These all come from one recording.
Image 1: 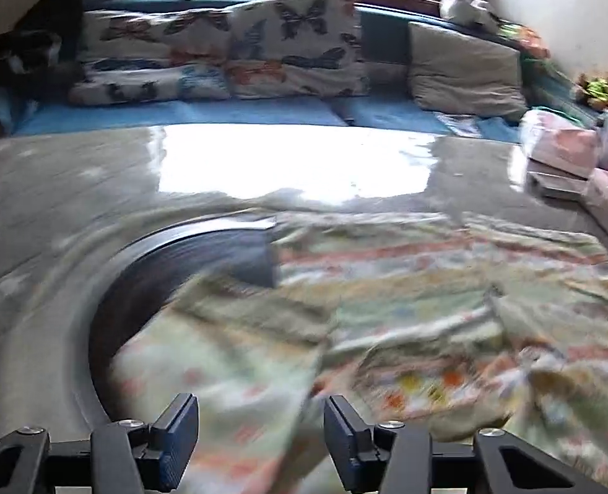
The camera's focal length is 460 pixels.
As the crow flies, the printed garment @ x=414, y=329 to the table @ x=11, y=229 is 12.8 inches.
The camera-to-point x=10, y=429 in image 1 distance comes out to 7.5 inches.
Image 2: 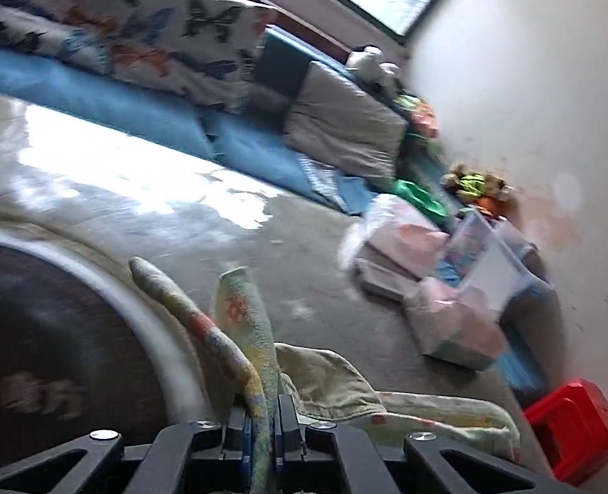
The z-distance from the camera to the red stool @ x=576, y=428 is 47.8 inches.
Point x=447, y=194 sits 84.3 inches from the camera.
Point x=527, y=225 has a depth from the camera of 77.1 inches.
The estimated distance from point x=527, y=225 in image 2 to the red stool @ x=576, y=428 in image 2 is 39.9 inches.
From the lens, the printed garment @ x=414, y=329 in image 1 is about 11.5 inches away.
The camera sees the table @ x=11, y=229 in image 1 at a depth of 12.9 inches.
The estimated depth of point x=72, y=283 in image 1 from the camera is 11.4 inches.
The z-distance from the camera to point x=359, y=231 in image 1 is 15.0 inches.
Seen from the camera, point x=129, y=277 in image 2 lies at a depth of 12.9 inches.
